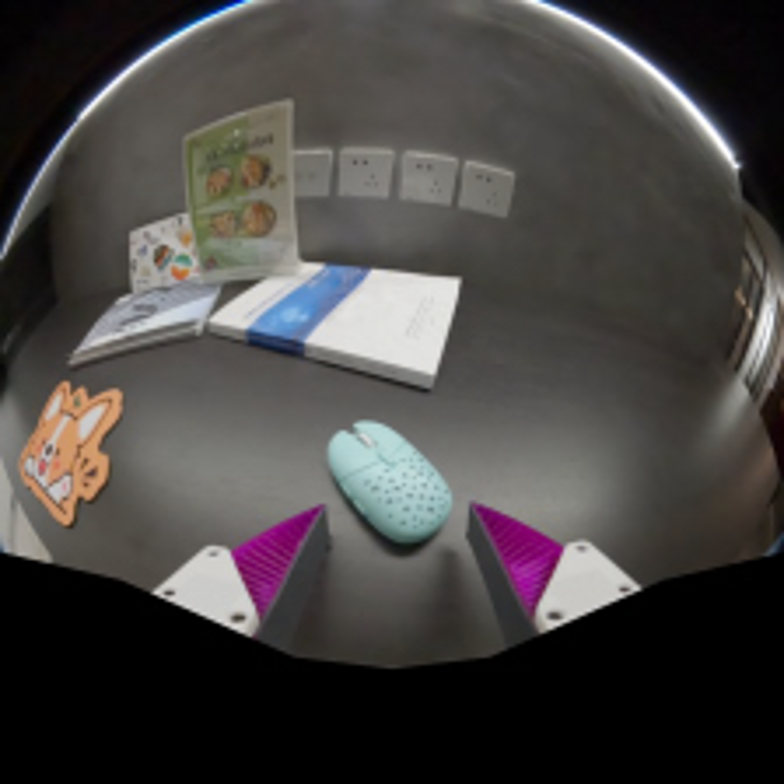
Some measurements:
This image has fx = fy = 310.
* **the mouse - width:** 5.9 cm
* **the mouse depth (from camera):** 19.7 cm
